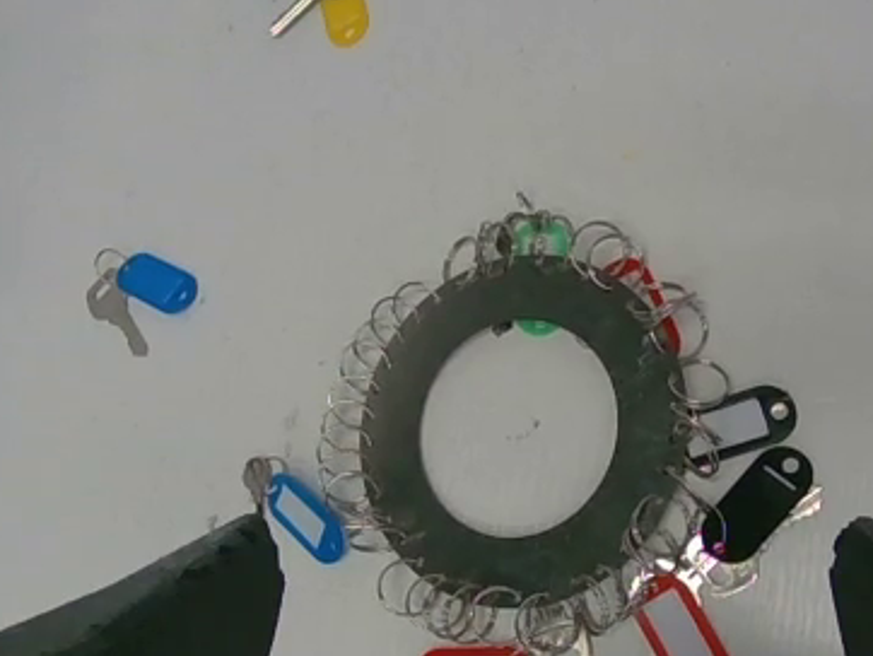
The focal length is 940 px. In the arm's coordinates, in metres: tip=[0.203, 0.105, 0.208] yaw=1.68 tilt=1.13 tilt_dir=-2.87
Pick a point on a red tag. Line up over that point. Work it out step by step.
Red tag: at (688, 647)
Spot straight below the gripper: (741, 592)
Error right in the picture ≈ -0.019 m
Error up in the picture ≈ -0.019 m
Picture right, in the arm's axes = (cos(yaw), sin(yaw)) = (cos(1.68), sin(1.68)) = (-0.109, 0.994)
Picture up, in the arm's axes = (-sin(yaw), cos(yaw)) = (-0.994, -0.109)
Move = error right × picture right + error up × picture up = -0.019 × (-0.109, 0.994) + (-0.019) × (-0.994, -0.109) = (0.021, -0.017) m
New position = tip + move = (0.203, 0.105) + (0.021, -0.017) = (0.224, 0.088) m
Length of the move = √(0.021² + (-0.017)²) = 0.027 m
Lined up before moving (within 0.02 m)? 0.027 ≥ 0.02, so no
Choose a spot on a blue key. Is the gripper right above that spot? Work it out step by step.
Blue key: at (297, 505)
Spot straight below the gripper: (741, 592)
Error right in the picture ≈ -0.181 m
Error up in the picture ≈ 0.037 m
Picture right, in the arm's axes = (cos(yaw), sin(yaw)) = (cos(1.68), sin(1.68)) = (-0.109, 0.994)
Picture up, in the arm's axes = (-sin(yaw), cos(yaw)) = (-0.994, -0.109)
Move = error right × picture right + error up × picture up = -0.181 × (-0.109, 0.994) + 0.037 × (-0.994, -0.109) = (-0.017, -0.184) m
New position = tip + move = (0.203, 0.105) + (-0.017, -0.184) = (0.186, -0.079) m
Length of the move = √((-0.017)² + (-0.184)²) = 0.185 m
Lined up (within 0.02 m)? 0.185 ≥ 0.02, so no
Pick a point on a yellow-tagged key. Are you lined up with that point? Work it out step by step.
Yellow-tagged key: at (346, 10)
Spot straight below the gripper: (741, 592)
Error right in the picture ≈ -0.176 m
Error up in the picture ≈ 0.274 m
Picture right, in the arm's axes = (cos(yaw), sin(yaw)) = (cos(1.68), sin(1.68)) = (-0.109, 0.994)
Picture up, in the arm's axes = (-sin(yaw), cos(yaw)) = (-0.994, -0.109)
Move = error right × picture right + error up × picture up = -0.176 × (-0.109, 0.994) + 0.274 × (-0.994, -0.109) = (-0.253, -0.205) m
New position = tip + move = (0.203, 0.105) + (-0.253, -0.205) = (-0.050, -0.100) m
Length of the move = √((-0.253)² + (-0.205)²) = 0.326 m
Lined up (within 0.02 m)? 0.326 ≥ 0.02, so no
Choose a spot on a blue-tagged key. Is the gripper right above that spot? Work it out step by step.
Blue-tagged key: at (145, 276)
Spot straight below the gripper: (741, 592)
Error right in the picture ≈ -0.275 m
Error up in the picture ≈ 0.150 m
Picture right, in the arm's axes = (cos(yaw), sin(yaw)) = (cos(1.68), sin(1.68)) = (-0.109, 0.994)
Picture up, in the arm's axes = (-sin(yaw), cos(yaw)) = (-0.994, -0.109)
Move = error right × picture right + error up × picture up = -0.275 × (-0.109, 0.994) + 0.150 × (-0.994, -0.109) = (-0.119, -0.290) m
New position = tip + move = (0.203, 0.105) + (-0.119, -0.290) = (0.084, -0.185) m
Length of the move = √((-0.119)² + (-0.290)²) = 0.313 m
Lined up (within 0.02 m)? 0.313 ≥ 0.02, so no
